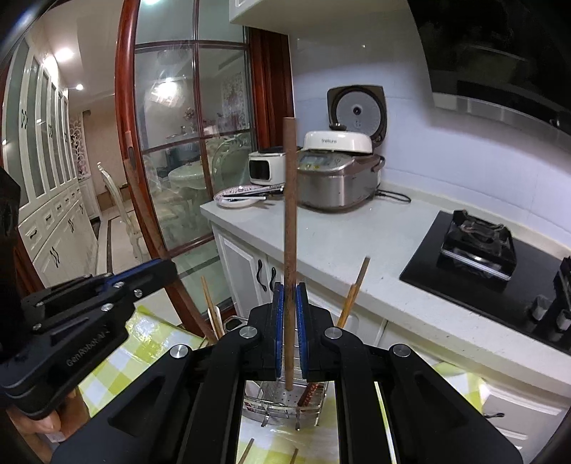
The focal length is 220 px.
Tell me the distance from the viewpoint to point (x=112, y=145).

about 322.8 centimetres

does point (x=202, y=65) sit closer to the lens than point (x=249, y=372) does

no

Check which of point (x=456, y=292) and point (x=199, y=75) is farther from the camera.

point (x=199, y=75)

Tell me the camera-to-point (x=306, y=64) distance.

about 85.1 centimetres

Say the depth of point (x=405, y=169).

about 75.8 centimetres

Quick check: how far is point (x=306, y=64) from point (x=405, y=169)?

about 70.5 centimetres

